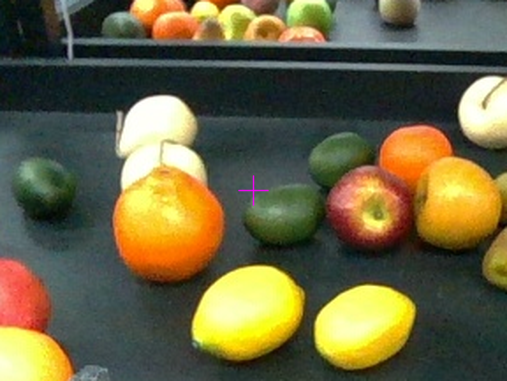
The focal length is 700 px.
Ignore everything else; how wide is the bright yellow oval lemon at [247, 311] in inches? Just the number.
3.5

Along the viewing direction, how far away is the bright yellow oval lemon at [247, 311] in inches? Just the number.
21.0

